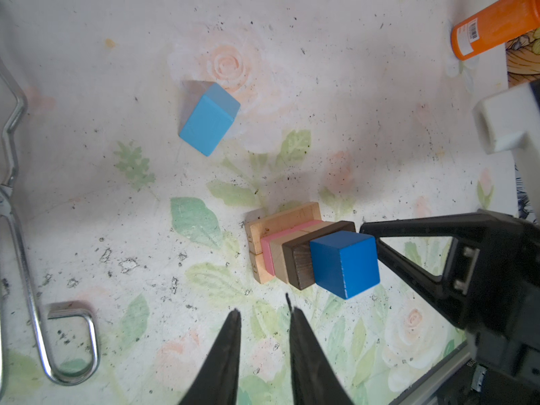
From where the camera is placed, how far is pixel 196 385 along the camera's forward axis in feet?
0.202

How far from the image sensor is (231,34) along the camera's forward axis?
0.198m

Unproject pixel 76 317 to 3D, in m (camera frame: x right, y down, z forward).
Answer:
(-0.131, 0.073, 0.154)

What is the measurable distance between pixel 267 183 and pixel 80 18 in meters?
0.177

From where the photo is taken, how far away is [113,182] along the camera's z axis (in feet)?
0.532

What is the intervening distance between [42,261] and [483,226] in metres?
0.273

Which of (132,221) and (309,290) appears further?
(309,290)

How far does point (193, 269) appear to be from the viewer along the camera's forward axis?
0.188m

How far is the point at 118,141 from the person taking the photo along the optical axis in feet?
0.535

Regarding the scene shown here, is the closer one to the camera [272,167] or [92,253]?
[92,253]

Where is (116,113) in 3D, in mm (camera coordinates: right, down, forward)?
(-112, -61, 162)

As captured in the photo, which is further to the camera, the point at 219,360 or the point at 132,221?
the point at 132,221

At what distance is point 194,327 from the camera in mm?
189

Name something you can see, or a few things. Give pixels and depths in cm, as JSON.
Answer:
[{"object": "dark blue cube", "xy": [345, 264], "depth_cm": 13.6}, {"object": "light blue block", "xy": [208, 119], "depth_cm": 17.1}]

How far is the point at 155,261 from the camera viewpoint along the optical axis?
0.576 ft

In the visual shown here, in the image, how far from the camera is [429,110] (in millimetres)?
328

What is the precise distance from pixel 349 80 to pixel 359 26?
0.067 metres

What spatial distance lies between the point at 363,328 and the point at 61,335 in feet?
0.931
